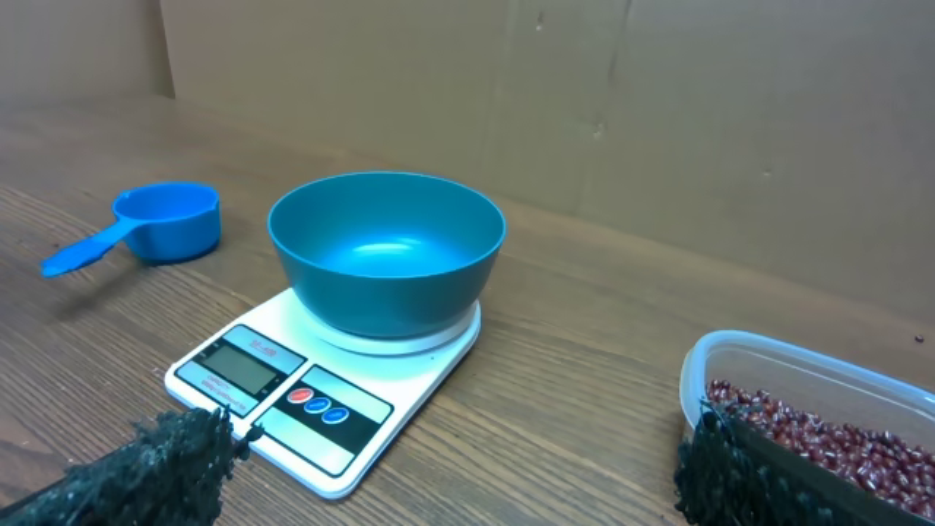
Turning the photo upside down by spinning it 180 degrees, on which side would the display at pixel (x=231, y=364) appear, left or right? Answer in JSON.
Answer:
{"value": "right"}
Which side border of the image, left or right, has more space between it and the display? Answer in JSON.
Answer:
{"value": "right"}
